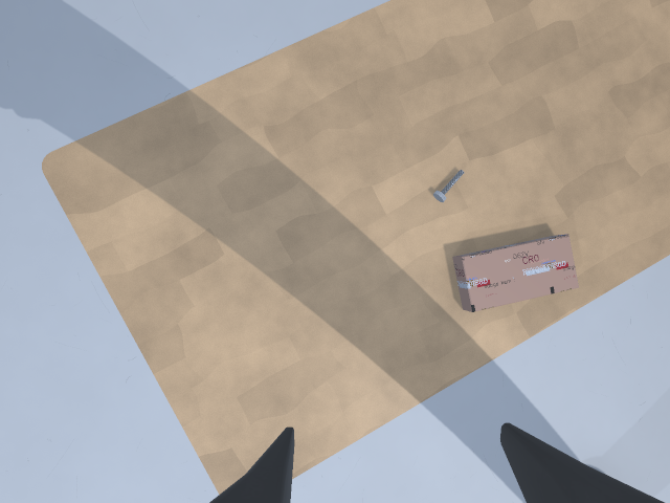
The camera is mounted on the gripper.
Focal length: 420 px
### does the box @ <515, 272> exceed 93 cm in distance from the camera
nope

### Using depth, how far is the bolt @ <442, 194> from the spot at <410, 477>? In cm, please. Just the number.
26.0

### distance from the box @ <515, 272> to the spot at <107, 261>? In cm, please. Just the number.
35.5

### Compute the depth difference, the spot at <479, 30> minus the spot at <37, 373>. In cm, please. Just the number.
5.8

### Give the 3D distance separating the spot at <127, 47> and the spot at <37, 373>. In cm, please. Just the number.
28.2

### what is distance of the spot at <410, 477> to the camera
In cm, please. Just the number.
38.9

### The bolt @ <442, 194> closer than 30 cm to the lens?
nope

### camera to the spot at <107, 261> distance pls
In cm, please. Just the number.
35.6

